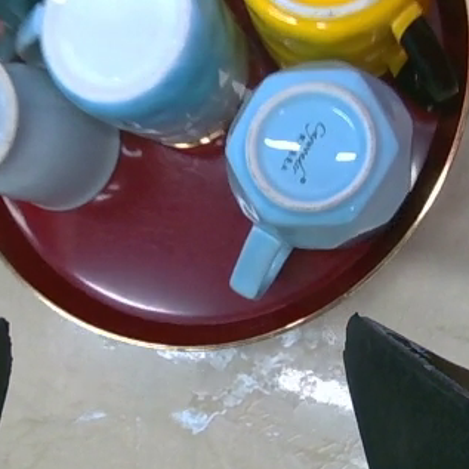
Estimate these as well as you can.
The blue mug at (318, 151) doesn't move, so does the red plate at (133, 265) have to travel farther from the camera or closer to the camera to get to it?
Closer
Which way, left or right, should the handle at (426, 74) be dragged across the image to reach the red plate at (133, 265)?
Left
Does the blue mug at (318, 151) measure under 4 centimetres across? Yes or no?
No
